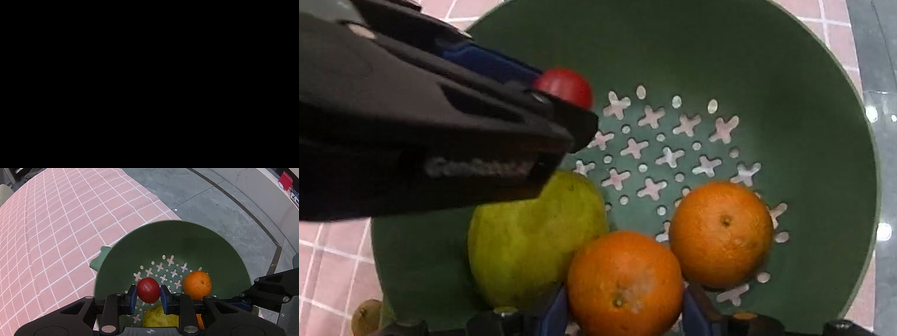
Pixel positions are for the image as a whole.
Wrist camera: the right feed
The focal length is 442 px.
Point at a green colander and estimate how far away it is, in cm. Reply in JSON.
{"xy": [750, 29], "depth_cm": 18.5}
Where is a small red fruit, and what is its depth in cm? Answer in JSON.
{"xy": [568, 85], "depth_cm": 17.4}
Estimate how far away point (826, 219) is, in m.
0.161
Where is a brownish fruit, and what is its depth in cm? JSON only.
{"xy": [365, 317], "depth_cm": 20.8}
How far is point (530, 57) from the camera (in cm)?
21.4
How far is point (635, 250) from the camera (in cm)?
13.6
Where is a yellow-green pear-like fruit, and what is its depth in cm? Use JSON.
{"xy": [527, 247], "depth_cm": 16.8}
